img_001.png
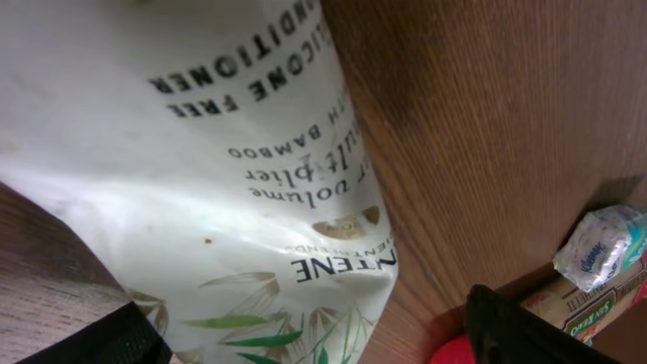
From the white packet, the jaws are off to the left as seen in the photo.
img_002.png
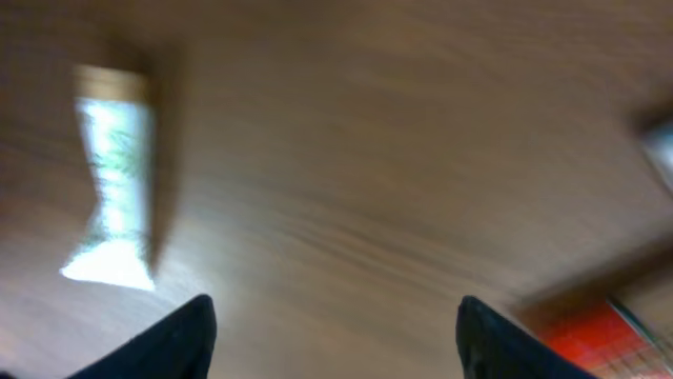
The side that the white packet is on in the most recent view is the left.
